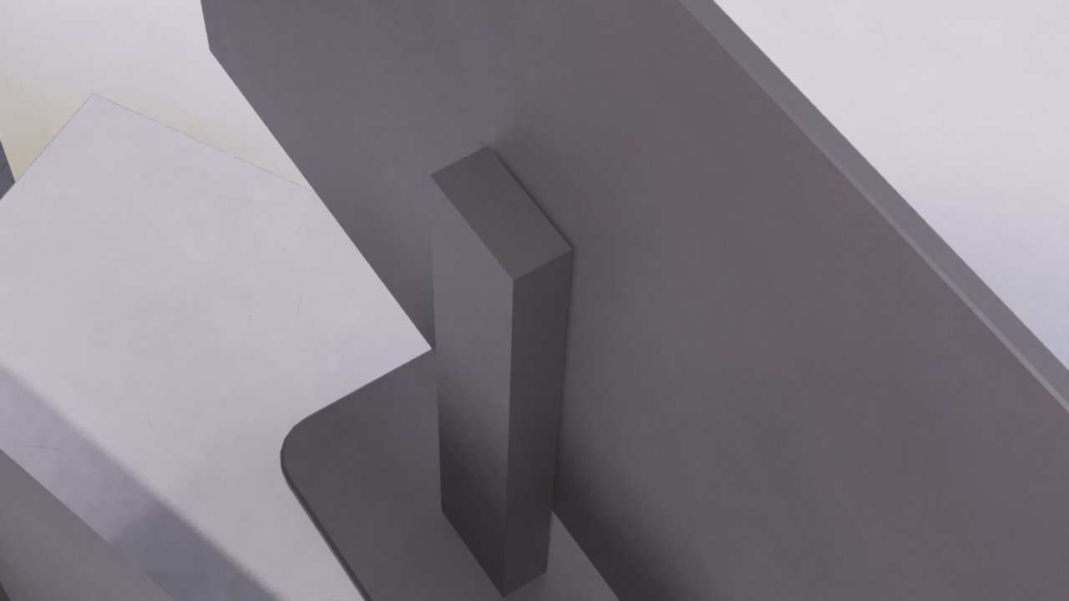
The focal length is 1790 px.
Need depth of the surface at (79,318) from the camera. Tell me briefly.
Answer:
The surface at (79,318) has a depth from the camera of 94.0 centimeters.
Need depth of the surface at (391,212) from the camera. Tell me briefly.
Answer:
The surface at (391,212) has a depth from the camera of 80.4 centimeters.
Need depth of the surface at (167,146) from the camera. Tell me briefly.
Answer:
The surface at (167,146) has a depth from the camera of 100.4 centimeters.
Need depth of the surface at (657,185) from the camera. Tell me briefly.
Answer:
The surface at (657,185) has a depth from the camera of 54.9 centimeters.
